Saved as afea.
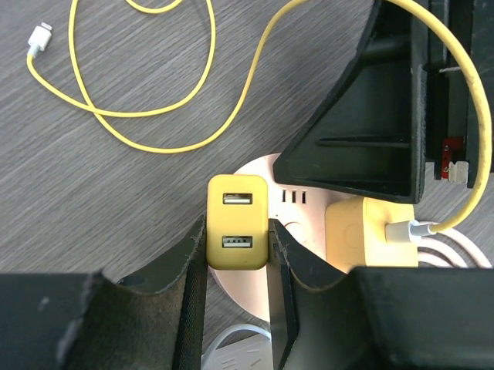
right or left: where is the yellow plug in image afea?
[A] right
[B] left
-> A
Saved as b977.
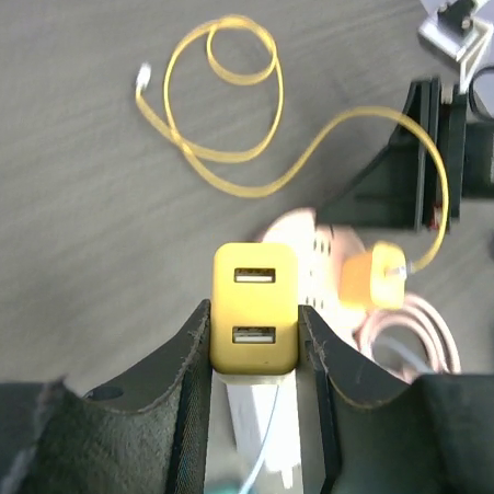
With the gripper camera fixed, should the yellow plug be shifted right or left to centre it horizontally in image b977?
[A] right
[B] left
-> B
